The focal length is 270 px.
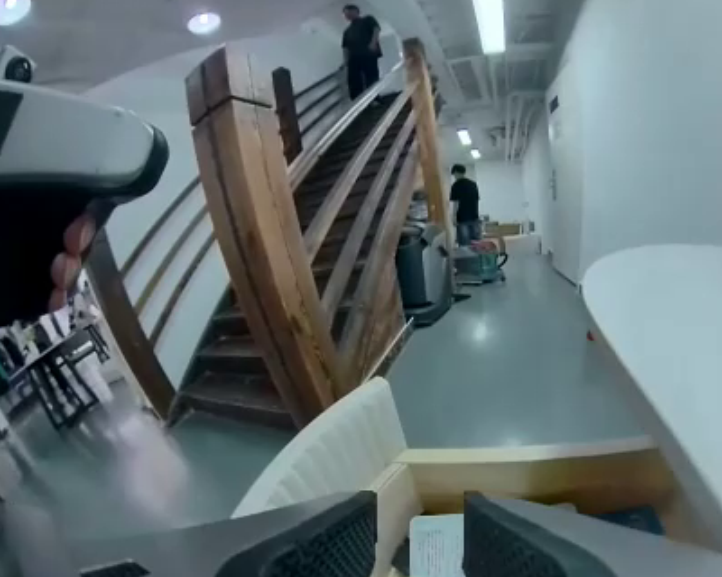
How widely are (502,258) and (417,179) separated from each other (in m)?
1.525

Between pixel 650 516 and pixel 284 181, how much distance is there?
93.9 cm

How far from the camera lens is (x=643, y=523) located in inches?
4.04

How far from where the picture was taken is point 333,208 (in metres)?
1.047

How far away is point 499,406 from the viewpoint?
1.032 meters

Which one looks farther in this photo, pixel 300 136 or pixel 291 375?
pixel 300 136

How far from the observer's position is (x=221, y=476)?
1.017 meters

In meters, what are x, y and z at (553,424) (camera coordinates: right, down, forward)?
(0.766, 0.522, 0.825)

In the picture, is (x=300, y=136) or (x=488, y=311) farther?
(x=300, y=136)

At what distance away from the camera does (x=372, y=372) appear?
140.6cm

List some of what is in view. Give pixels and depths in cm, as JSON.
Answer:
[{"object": "white paper", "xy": [443, 567], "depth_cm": 14.2}]

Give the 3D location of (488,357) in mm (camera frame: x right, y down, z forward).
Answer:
(738, 387, 1440)

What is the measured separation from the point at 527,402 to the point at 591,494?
106.3 centimetres

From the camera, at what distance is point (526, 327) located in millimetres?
1683

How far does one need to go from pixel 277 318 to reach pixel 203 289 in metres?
1.594

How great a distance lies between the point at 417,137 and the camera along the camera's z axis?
7.775 feet

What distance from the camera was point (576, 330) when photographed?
1.460 meters

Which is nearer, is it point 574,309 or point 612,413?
point 612,413
